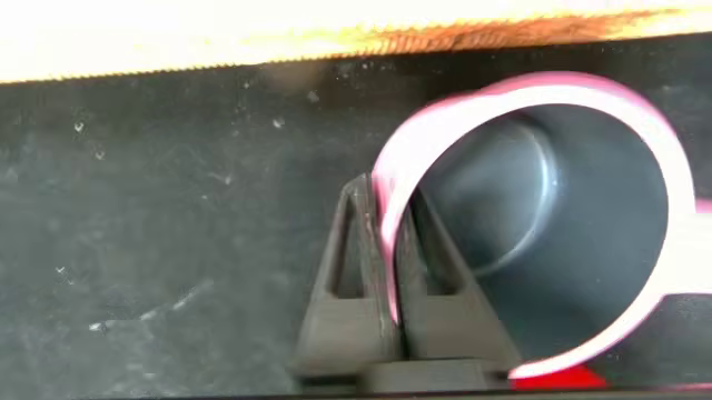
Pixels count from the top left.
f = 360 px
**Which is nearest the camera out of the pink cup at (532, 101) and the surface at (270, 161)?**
Going with the pink cup at (532, 101).

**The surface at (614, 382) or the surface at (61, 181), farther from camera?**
The surface at (614, 382) is more distant.

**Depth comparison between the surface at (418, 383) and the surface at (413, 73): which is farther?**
The surface at (413, 73).

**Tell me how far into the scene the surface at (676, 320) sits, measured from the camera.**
The surface at (676, 320) sits about 6.7 inches away.

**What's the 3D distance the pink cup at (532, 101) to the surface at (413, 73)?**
The distance is about 2.5 inches.

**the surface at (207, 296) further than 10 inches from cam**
No.

